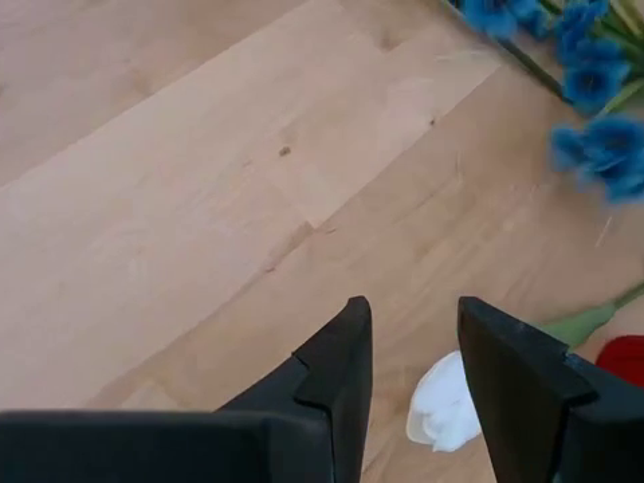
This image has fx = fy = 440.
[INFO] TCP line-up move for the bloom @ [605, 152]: 13.0 cm to the right and 2.0 cm up
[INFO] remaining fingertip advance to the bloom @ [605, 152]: 16.8 cm
